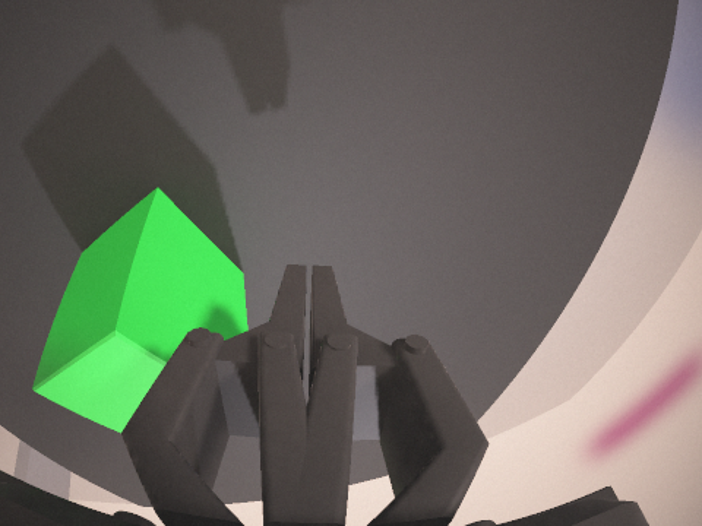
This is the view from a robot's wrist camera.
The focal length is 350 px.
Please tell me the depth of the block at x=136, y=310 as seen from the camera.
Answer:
Approx. 8.3 cm.
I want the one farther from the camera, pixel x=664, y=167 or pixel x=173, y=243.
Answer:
Pixel x=664, y=167.
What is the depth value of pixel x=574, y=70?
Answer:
Approx. 14.2 cm.
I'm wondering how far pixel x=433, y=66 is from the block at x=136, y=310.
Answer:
Approx. 14.2 cm.
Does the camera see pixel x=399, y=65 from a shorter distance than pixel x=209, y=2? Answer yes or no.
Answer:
No.
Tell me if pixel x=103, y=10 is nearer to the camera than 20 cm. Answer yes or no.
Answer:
Yes.
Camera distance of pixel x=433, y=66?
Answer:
Approx. 12.7 cm.
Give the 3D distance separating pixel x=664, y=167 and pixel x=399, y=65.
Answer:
Approx. 245.8 cm.
